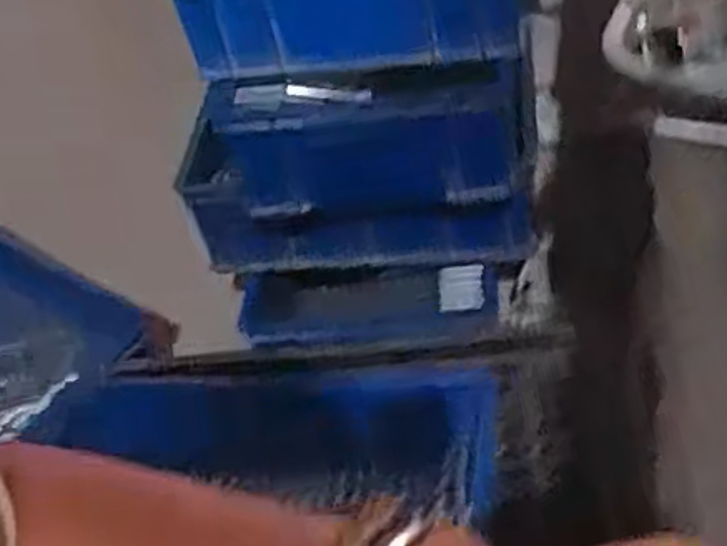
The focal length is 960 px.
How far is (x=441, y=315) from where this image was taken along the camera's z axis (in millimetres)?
1186

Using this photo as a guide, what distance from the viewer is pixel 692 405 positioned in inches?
18.23

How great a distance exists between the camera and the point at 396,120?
96.6 cm

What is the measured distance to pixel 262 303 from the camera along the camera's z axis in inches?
51.05

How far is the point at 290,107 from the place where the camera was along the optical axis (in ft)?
3.178

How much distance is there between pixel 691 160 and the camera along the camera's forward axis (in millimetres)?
557

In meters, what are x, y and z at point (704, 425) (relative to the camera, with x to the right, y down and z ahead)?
(0.168, 0.073, 0.462)

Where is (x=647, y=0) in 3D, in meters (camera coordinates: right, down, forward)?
(0.187, -0.179, 0.600)

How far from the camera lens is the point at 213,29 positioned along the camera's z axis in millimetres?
938

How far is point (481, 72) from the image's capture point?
2.969 ft

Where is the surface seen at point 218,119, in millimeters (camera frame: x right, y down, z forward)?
(-142, -158, 977)

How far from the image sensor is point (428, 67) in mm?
922

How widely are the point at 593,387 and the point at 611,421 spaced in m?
0.036
